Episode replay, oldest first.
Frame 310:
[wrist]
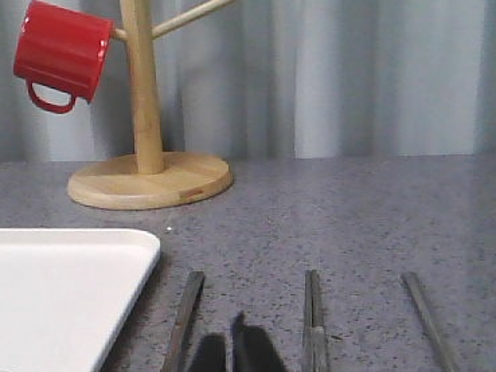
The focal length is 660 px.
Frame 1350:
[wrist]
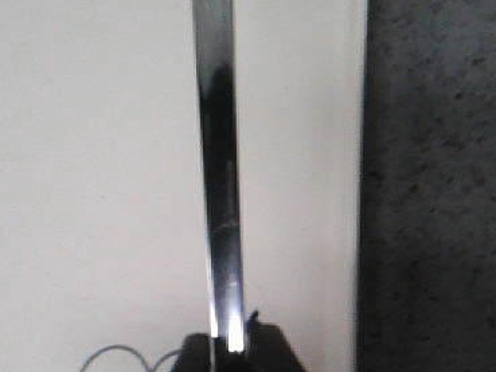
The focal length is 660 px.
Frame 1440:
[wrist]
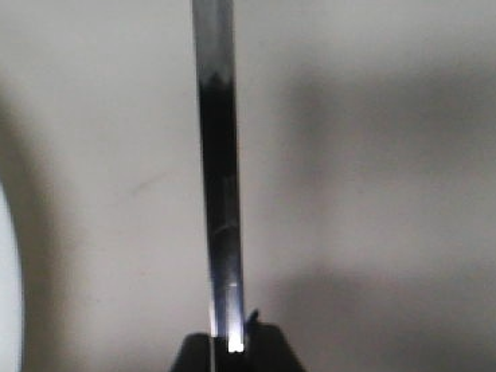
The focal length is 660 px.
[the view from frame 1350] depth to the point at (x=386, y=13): 22 centimeters
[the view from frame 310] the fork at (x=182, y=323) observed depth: 35 centimeters
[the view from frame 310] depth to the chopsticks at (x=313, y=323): 35 centimeters
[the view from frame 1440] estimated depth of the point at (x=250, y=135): 17 centimeters
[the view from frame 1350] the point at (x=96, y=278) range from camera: 21 centimeters
